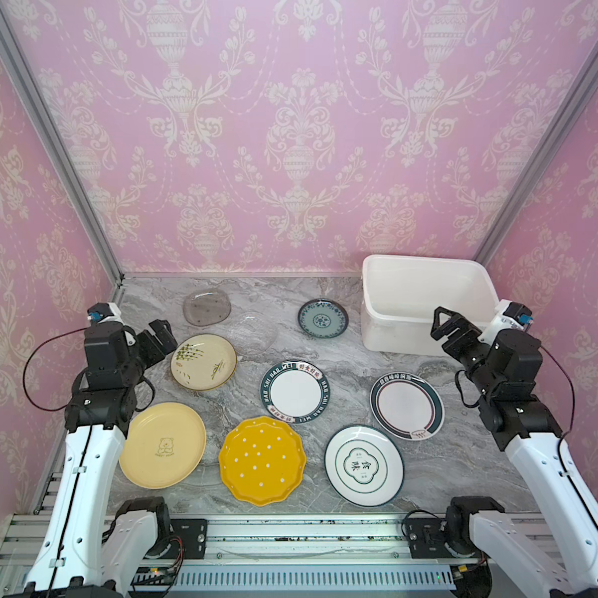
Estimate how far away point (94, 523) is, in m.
0.438
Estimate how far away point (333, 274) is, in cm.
126.3
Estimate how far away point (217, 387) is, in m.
0.957
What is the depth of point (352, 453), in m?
0.864
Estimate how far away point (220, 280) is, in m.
1.228
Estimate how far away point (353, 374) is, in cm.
100.2
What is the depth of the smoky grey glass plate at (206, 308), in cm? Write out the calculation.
Endpoints: (183, 308), (230, 308)
Real size ≈ 14.6 cm
Size in the image = 230 - 183 = 47 px
Focal length ≈ 370 px
Depth = focal length · real size / size in the image = 370 · 14.6 / 47 = 114.9 cm
